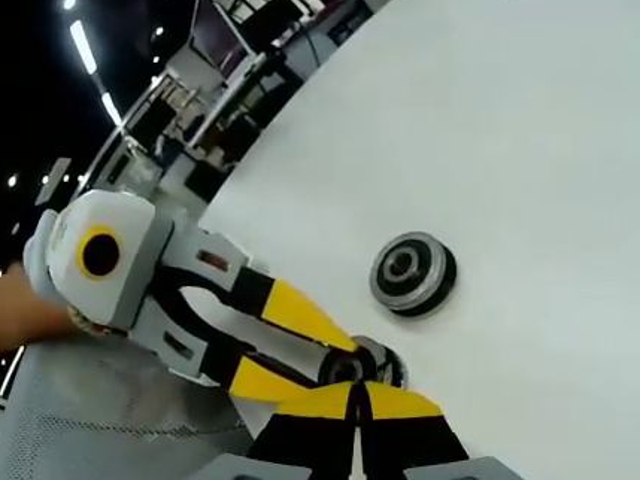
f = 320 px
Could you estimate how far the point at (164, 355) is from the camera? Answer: It's about 15.5 cm away.
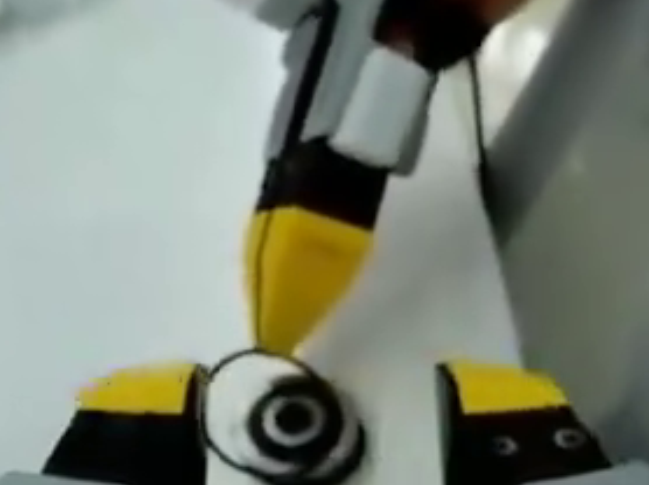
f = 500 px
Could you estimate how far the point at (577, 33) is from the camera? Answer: It's about 22.8 cm away.
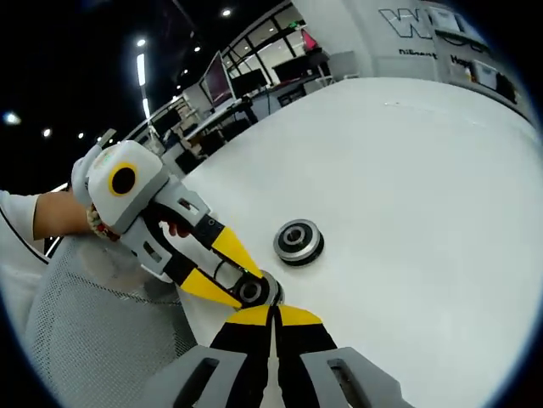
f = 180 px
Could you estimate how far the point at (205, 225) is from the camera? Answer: It's about 13.8 cm away.
